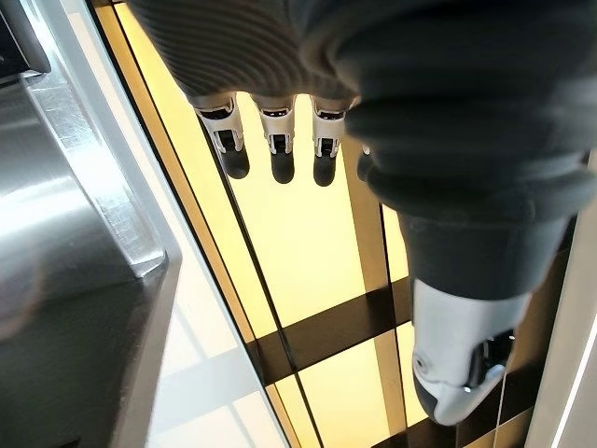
Check which of pixel (x=272, y=74) and pixel (x=469, y=264) is farther from the camera. pixel (x=272, y=74)
What's the camera's distance to pixel (x=496, y=371)? [centimeters] 7.5
Is pixel (x=494, y=357) less than 20cm away from where the picture was taken? yes
need distance pixel (x=385, y=174) to pixel (x=494, y=357)
[centimeters] 5.3
